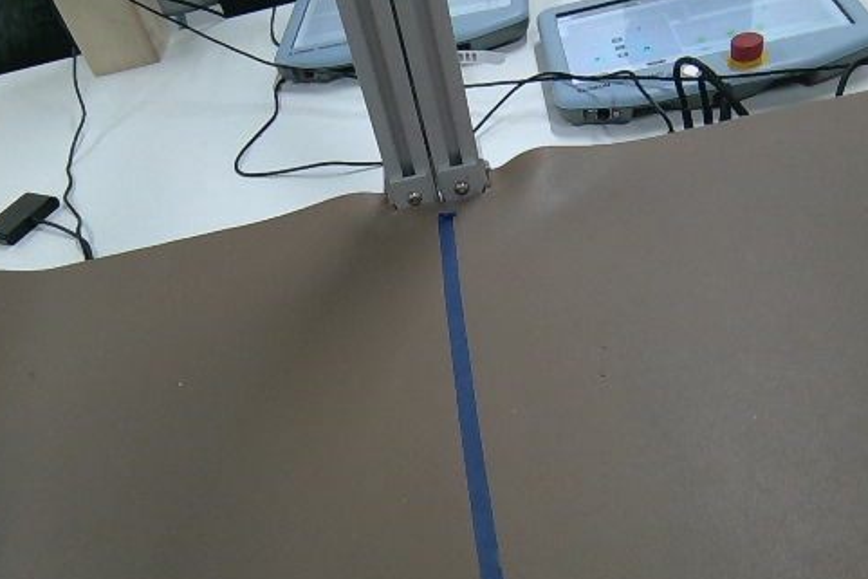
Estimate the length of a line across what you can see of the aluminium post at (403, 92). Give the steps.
Physical span ≈ 6.1 cm
Opposite edges: (366, 102), (462, 79)
Span in the image = √((462 − 366)² + (102 − 79)²) = 99 px
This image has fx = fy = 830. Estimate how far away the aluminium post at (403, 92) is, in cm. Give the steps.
Depth = focal length × physical span ÷ span in the image = 830 × 6.1 ÷ 99 = 51.1 cm
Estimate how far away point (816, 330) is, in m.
0.43
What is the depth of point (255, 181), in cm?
85.4
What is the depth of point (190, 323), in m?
0.54
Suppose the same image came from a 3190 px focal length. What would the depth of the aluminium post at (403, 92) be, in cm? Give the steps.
Depth = focal length × physical span ÷ span in the image = 3190 × 6.1 ÷ 99 = 196.6 cm
